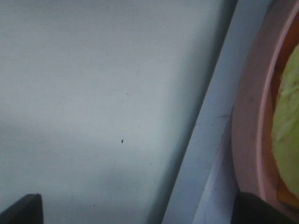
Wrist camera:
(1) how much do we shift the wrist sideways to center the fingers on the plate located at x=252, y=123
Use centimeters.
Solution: Maybe 6.7 centimeters right.
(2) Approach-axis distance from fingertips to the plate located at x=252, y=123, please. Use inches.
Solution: About 2.6 inches.
